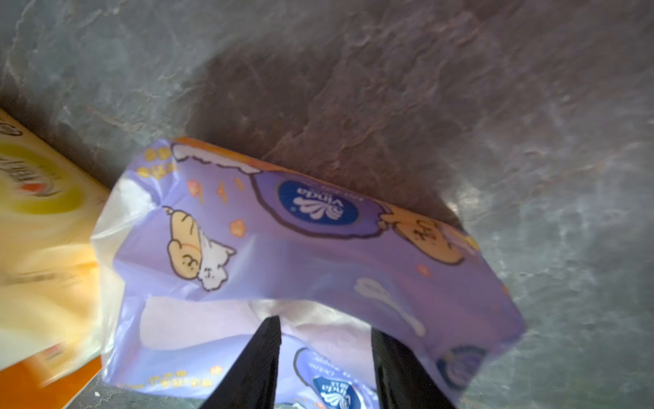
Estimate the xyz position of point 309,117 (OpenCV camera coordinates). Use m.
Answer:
(-0.006, -0.034, 0.101)

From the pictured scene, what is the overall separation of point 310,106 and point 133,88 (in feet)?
0.286

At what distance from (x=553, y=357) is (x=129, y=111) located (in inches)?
9.92

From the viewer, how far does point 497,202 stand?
0.327ft

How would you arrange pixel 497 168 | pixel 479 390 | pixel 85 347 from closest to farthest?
pixel 497 168
pixel 85 347
pixel 479 390

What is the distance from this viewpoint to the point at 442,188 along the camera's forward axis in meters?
0.102

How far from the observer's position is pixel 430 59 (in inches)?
3.36

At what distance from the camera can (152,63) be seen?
0.342 ft

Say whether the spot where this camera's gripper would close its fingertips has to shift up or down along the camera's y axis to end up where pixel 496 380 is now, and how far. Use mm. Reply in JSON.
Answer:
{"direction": "down", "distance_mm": 49}

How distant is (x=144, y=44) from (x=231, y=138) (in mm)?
52

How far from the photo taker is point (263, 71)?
3.82 inches

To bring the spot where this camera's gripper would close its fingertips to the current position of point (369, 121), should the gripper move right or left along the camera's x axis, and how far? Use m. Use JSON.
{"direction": "right", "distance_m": 0.019}

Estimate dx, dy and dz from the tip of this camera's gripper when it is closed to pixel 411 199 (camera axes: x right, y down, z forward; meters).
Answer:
(0.041, -0.051, 0.011)

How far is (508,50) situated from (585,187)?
6.1 cm

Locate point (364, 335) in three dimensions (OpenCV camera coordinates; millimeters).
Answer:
(16, 47, 86)

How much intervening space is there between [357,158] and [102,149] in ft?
0.459

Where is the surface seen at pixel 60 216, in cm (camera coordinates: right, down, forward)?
(-12.1, 0.7, 10.5)

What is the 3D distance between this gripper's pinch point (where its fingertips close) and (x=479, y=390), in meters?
0.122

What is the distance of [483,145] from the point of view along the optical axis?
0.092 meters

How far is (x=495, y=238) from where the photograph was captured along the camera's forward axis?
0.105 metres

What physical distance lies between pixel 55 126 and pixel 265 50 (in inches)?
5.14

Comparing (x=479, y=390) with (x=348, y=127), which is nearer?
(x=348, y=127)

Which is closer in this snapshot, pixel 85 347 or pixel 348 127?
pixel 348 127

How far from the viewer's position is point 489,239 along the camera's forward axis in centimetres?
10.6

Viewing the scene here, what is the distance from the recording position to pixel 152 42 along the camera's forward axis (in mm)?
101

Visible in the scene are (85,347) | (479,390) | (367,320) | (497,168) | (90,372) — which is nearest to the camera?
(367,320)
